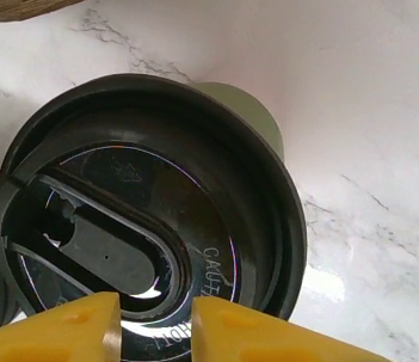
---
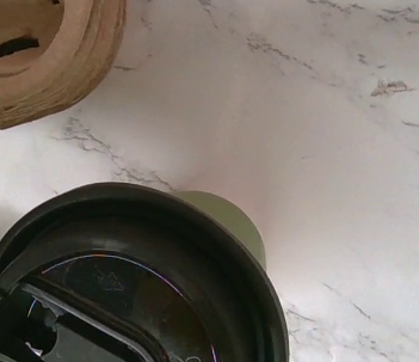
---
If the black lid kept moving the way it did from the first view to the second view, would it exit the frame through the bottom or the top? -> the bottom
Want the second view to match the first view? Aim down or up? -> down
